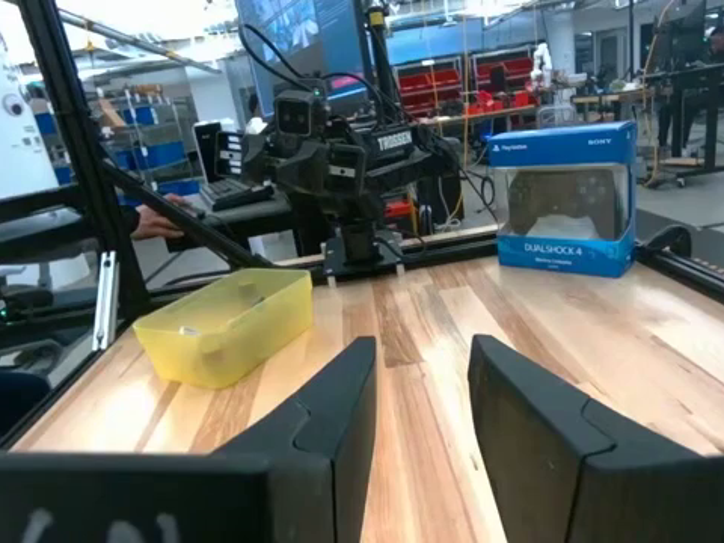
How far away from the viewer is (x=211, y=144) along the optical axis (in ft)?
5.64

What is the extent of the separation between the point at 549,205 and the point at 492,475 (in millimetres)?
608

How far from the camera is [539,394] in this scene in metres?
0.07

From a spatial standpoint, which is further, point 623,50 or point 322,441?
point 623,50

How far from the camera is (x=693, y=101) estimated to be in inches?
166.18

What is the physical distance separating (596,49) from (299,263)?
15.988 feet

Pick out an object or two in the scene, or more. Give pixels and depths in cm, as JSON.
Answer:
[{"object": "blue box", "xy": [561, 196], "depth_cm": 62.1}]

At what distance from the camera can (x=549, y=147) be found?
60.0 centimetres

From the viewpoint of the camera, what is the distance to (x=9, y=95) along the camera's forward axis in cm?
370.5

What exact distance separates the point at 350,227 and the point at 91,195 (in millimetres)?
369

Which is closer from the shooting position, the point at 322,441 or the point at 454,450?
the point at 322,441

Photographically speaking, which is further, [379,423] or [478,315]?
[478,315]

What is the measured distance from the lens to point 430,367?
1.538 feet

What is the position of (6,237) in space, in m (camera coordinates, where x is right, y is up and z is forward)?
(-0.519, 0.050, 0.721)

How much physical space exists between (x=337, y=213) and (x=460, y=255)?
20.1cm

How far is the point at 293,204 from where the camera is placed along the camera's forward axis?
1146mm

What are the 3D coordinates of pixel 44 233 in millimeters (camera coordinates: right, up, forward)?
(-468, 57, 727)

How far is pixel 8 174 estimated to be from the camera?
145.58 inches
